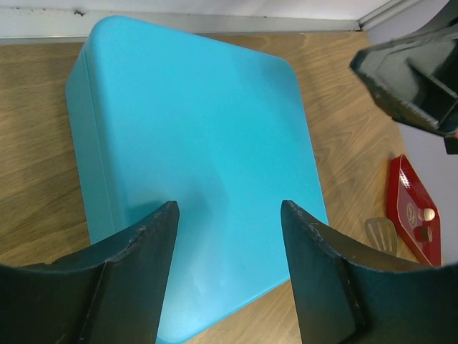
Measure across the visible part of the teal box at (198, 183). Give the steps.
True span ≈ 17.6 cm
Edge pixels: (166, 29), (226, 315)
Apparent span = sqrt((226 - 166)^2 + (315 - 29)^2) = 292 px
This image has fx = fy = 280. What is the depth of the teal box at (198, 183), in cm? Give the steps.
Depth = focal length * true span / apparent span = 280 * 17.6 / 292 = 16.9 cm
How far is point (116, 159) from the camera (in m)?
0.141
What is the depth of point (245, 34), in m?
0.363
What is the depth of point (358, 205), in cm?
44.6
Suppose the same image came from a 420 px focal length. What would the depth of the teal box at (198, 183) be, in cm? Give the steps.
Depth = focal length * true span / apparent span = 420 * 17.6 / 292 = 25.3 cm
